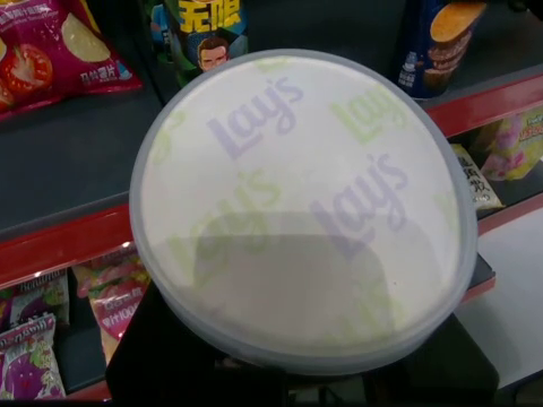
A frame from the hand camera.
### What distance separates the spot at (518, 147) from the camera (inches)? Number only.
33.0

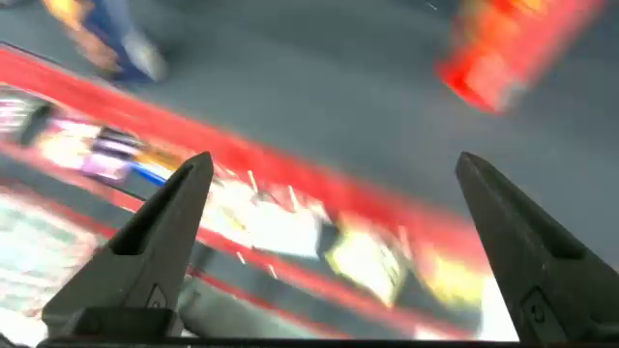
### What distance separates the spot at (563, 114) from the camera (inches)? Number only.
13.7

